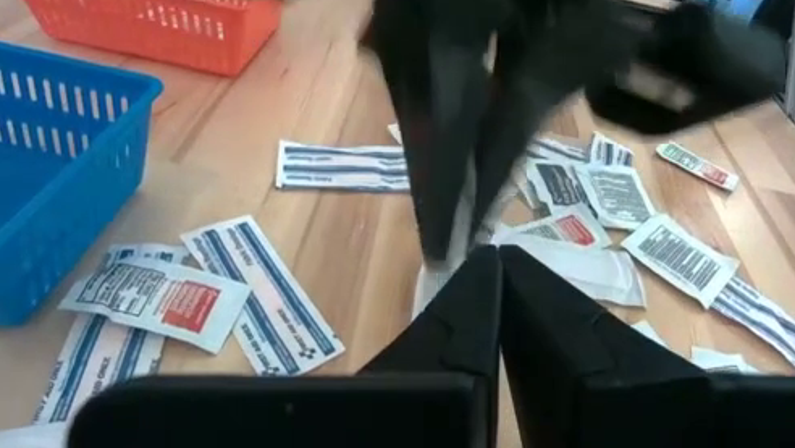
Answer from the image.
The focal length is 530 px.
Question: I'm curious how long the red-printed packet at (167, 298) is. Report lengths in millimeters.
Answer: ~61 millimeters.

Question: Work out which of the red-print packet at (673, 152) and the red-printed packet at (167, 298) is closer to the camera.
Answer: The red-printed packet.

